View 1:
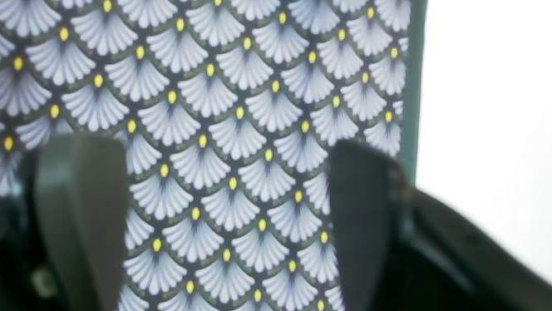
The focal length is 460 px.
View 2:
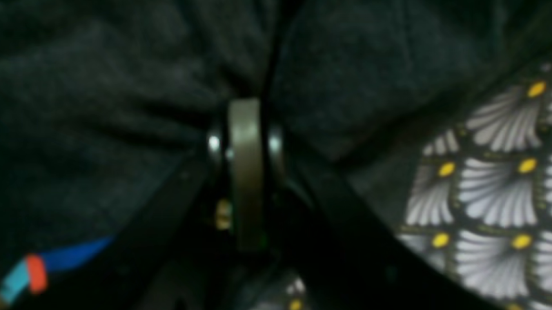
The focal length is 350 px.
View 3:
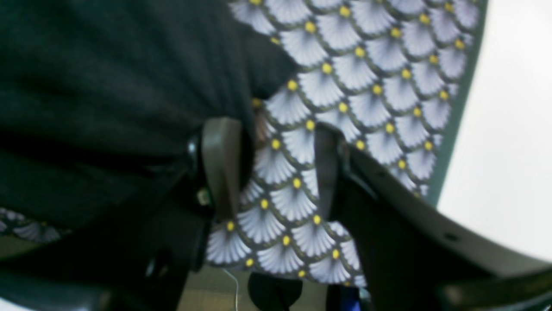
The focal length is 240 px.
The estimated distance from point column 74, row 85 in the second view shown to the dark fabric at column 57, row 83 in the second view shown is 0.5 centimetres.
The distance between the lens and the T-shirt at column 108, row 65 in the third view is 12.9 centimetres.
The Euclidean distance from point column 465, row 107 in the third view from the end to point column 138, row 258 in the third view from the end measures 23.0 centimetres.
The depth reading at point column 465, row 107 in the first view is 31.8 centimetres.
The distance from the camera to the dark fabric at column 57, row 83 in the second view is 10.2 centimetres.
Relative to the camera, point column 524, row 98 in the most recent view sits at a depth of 20.3 centimetres.
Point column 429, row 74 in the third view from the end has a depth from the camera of 30.8 centimetres.
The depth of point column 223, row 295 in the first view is 24.6 centimetres.
